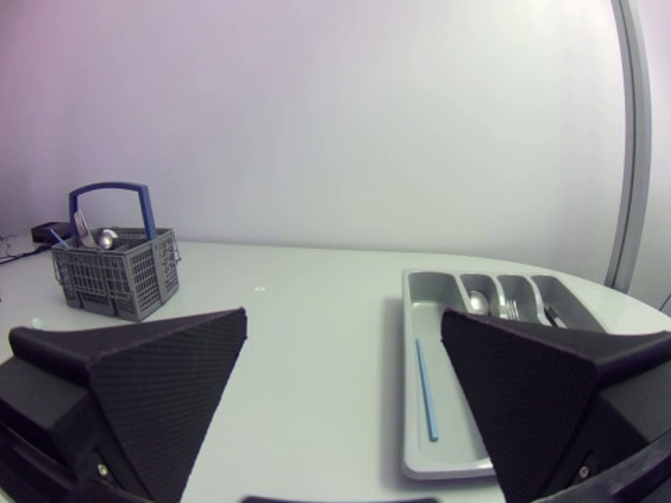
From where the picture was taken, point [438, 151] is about 716 mm away.
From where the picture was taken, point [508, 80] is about 628 mm away.
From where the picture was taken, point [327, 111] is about 723 mm away.
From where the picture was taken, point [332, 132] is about 739 mm away.
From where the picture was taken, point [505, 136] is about 676 mm away.
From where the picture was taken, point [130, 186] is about 433 mm away.
